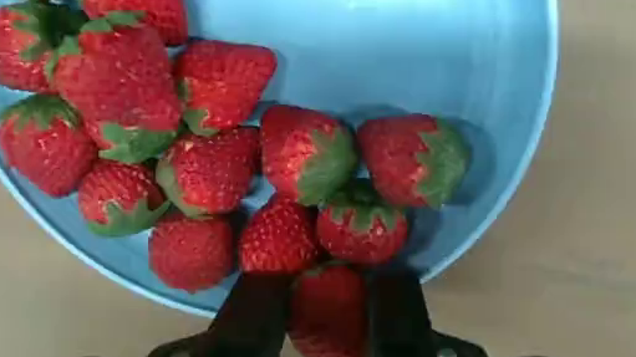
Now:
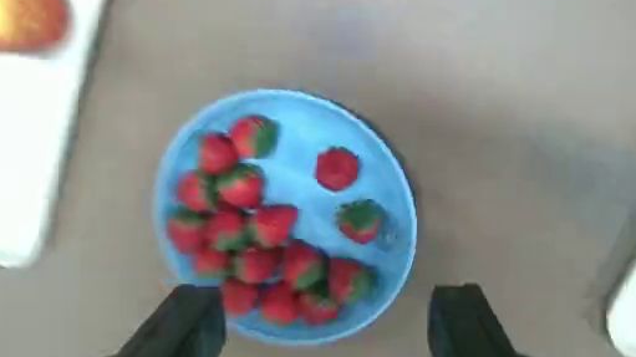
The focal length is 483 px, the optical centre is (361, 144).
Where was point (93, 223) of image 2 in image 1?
out of view
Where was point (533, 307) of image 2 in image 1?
out of view
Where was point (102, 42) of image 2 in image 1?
out of view
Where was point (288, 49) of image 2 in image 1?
out of view
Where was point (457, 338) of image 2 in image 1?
on the gripper
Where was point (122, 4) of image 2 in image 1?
out of view
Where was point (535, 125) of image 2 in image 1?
out of view
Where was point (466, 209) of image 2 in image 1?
out of view
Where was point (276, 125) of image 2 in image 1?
out of view
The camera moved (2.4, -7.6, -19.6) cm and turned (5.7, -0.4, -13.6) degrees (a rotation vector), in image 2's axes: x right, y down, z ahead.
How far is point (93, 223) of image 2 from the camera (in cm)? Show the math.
Same point in image 1: out of view, so can't triangulate
Depth by eye ≈ 40.8 cm
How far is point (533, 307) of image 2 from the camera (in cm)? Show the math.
Same point in image 1: out of view, so can't triangulate
Depth by eye ≈ 36.3 cm
